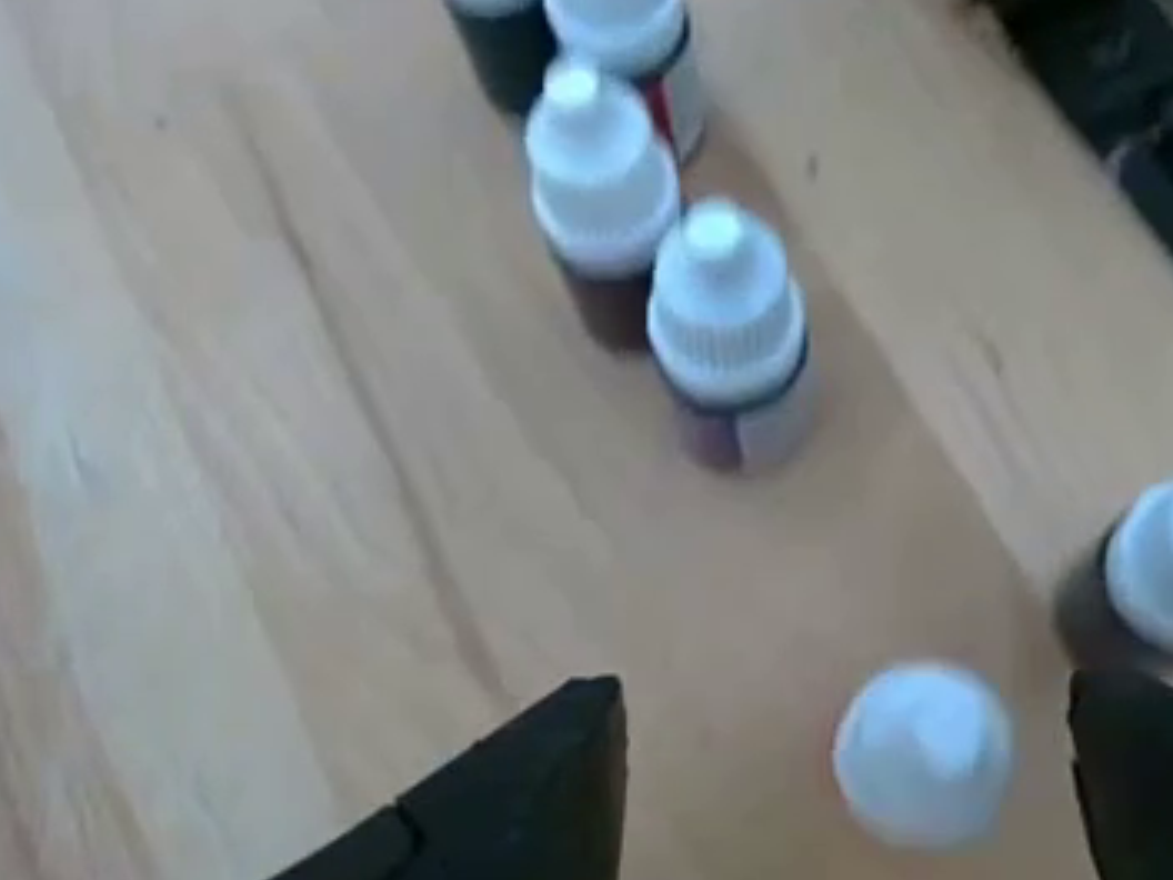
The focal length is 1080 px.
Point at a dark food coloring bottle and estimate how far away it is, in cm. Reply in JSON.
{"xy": [594, 151], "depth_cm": 11.6}
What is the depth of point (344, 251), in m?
0.160
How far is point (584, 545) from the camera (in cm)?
14.6
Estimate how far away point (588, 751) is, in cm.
8.8
